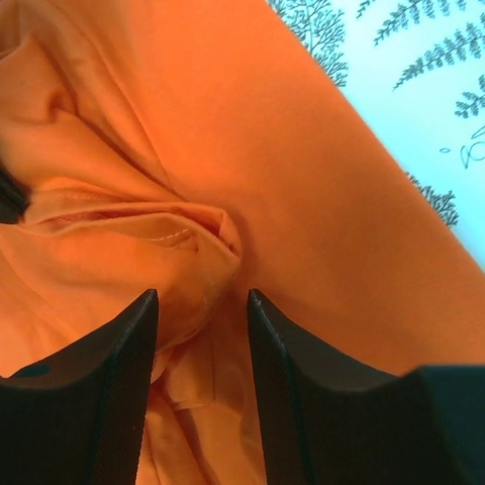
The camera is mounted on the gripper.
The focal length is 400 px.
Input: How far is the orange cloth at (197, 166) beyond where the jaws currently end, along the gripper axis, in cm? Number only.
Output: 4.7
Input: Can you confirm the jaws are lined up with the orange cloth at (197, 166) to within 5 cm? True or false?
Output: true
